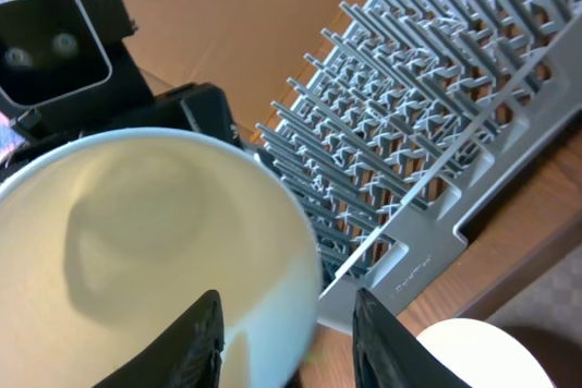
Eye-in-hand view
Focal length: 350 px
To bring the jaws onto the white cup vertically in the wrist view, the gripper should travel 0.3 centimetres up.
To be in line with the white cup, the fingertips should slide 7.3 centimetres to the left.
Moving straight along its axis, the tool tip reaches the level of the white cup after 1.6 centimetres.
